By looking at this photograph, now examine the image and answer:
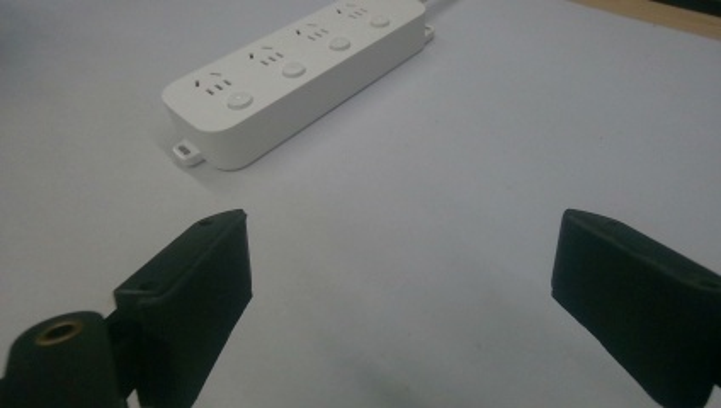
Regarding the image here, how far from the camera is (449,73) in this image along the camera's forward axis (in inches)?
11.27

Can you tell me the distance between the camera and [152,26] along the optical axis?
34.9 cm

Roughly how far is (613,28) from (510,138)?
0.614 ft

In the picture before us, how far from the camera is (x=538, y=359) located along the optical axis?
154mm

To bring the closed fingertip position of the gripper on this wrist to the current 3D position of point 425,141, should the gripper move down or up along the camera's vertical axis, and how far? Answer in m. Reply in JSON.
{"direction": "up", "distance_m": 0.046}

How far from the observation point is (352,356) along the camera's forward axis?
0.513ft

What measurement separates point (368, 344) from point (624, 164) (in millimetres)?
189

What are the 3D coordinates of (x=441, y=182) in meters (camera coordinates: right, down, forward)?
(0.048, -0.012, 0.217)

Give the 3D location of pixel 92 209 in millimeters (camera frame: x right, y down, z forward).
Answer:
(-154, 4, 211)

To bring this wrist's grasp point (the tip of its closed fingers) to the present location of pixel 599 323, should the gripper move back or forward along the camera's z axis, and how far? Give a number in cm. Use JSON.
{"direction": "back", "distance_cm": 3.0}

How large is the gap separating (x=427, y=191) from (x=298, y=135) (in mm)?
95

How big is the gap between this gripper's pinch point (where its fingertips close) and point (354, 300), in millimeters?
72

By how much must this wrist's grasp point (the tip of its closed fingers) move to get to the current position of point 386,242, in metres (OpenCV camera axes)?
(0.005, 0.013, 0.080)

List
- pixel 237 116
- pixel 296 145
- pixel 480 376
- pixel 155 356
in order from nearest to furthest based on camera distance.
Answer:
pixel 155 356, pixel 480 376, pixel 237 116, pixel 296 145

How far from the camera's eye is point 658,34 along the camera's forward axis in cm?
31.3

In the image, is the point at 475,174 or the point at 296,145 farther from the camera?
the point at 296,145

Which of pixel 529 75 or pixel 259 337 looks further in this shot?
pixel 529 75

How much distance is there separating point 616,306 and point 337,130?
0.198 m

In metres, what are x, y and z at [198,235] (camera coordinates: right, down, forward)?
(-0.035, 0.007, 0.079)

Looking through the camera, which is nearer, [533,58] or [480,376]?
[480,376]

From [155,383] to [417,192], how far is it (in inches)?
6.65

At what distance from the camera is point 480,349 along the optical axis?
0.157 m

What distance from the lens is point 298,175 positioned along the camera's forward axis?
0.223 meters

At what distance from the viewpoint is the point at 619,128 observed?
0.242m

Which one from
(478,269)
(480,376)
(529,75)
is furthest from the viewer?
(529,75)

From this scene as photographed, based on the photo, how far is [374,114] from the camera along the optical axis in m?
0.257

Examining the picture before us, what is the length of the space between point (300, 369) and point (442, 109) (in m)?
0.190
